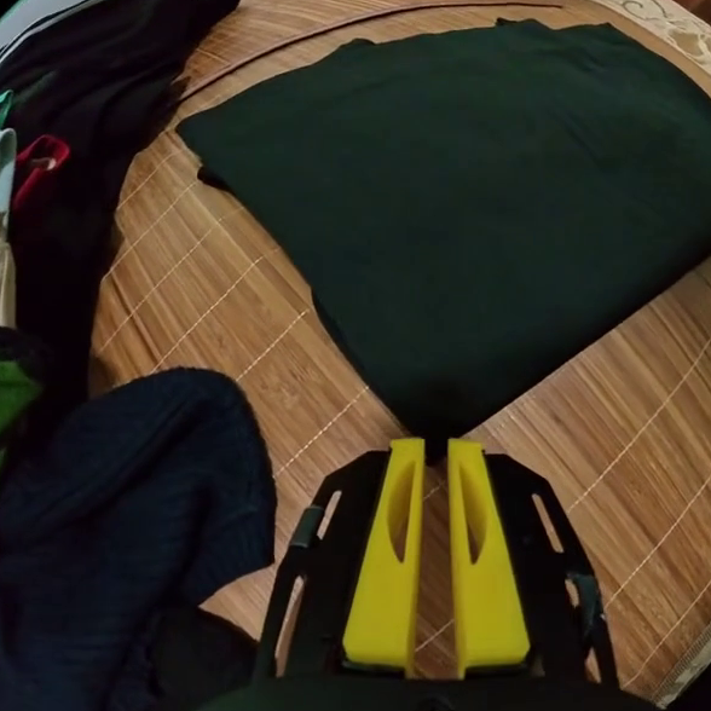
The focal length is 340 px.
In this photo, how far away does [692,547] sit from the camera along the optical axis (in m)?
0.132

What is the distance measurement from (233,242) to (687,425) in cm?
35.2

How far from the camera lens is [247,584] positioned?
17.9 cm

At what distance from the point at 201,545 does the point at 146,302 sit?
0.597 ft

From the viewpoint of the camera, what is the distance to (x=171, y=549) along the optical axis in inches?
6.60

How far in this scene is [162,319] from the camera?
0.243 metres

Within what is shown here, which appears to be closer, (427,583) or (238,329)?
(427,583)

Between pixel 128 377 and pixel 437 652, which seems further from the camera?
pixel 128 377

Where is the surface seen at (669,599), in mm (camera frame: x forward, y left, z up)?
(124, -213, -156)

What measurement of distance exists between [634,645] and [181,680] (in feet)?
1.018

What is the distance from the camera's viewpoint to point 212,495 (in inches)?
7.18

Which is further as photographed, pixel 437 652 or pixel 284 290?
pixel 284 290

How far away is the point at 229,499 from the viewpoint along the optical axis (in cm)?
18.3

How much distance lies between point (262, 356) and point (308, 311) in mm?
40

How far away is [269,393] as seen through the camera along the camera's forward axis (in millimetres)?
212

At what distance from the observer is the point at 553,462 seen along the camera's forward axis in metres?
0.174

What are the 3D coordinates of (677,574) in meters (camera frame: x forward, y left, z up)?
(0.128, -0.219, -0.138)

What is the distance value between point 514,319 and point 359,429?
0.110 metres

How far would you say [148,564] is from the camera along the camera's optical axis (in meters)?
0.163

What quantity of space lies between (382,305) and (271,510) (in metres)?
0.136

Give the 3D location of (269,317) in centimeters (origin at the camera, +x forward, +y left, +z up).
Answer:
(22.7, 5.6, 2.6)
